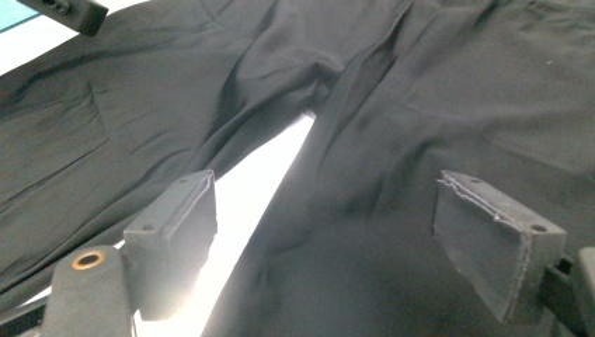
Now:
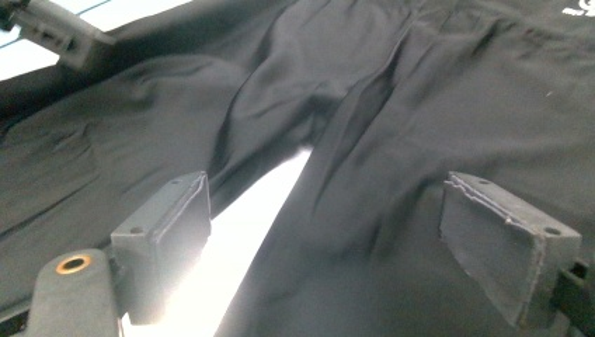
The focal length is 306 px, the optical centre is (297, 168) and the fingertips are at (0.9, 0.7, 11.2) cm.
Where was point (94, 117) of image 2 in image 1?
[99, 85]
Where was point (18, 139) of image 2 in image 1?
[29, 108]
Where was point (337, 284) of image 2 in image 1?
[340, 237]
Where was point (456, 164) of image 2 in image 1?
[456, 129]
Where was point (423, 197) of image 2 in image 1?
[423, 157]
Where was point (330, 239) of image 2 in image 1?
[334, 196]
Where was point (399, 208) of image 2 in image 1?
[400, 168]
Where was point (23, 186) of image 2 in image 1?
[37, 149]
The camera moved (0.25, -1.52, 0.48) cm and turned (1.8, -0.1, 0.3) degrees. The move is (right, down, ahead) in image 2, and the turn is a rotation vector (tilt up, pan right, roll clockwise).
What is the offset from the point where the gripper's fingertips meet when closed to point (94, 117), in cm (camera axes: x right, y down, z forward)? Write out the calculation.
Same point in image 1: (99, 85)
Lens distortion: small
With the camera's turn undone = (99, 85) rotated by (-1.8, 0.1, -0.3) degrees = (101, 96)
Parallax in y = 96 − 117 = -21 px
Pixels from centre = 96 − 168 = -72 px
Depth = (focal length × move down − pixels from centre × move ahead) / parallax = (306 × (-1.52) − (-72) × 0.48) / (-21) = (-465.12 − (-34.56)) / (-21) = -430.56 / (-21) = 20.5 cm
Right of the camera = (x − centre x) × depth / focal length = (94 − 297) × 20.5 / 306 = -13.6 cm
Down from the camera = (y − centre y) × depth / focal length = (117 − 168) × 20.5 / 306 = -3.4 cm
From the fingertips = (right, down, depth) − fingertips = (-13.6, -3.4, 20.5) − (0.9, 0.7, 11.2) = (-14.5, -4.1, 9.3) cm
Is that point where the fingertips would close? no
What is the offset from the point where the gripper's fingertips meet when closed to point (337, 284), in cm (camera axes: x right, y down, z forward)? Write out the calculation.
Same point in image 1: (340, 237)
Lens distortion: small
With the camera's turn undone = (340, 237) rotated by (-1.8, 0.1, -0.3) degrees = (341, 247)
Parallax in y = 247 − 284 = -37 px
Pixels from centre = 247 − 168 = 79 px
Depth = (focal length × move down − pixels from centre × move ahead) / parallax = (306 × (-1.52) − 79 × 0.48) / (-37) = (-465.12 − 37.92) / (-37) = -503.04 / (-37) = 13.6 cm
Right of the camera = (x − centre x) × depth / focal length = (337 − 297) × 13.6 / 306 = 1.8 cm
Down from the camera = (y − centre y) × depth / focal length = (284 − 168) × 13.6 / 306 = 5.2 cm
From the fingertips = (right, down, depth) − fingertips = (1.8, 5.2, 13.6) − (0.9, 0.7, 11.2) = (0.9, 4.5, 2.4) cm
Is that point where the fingertips would close? no
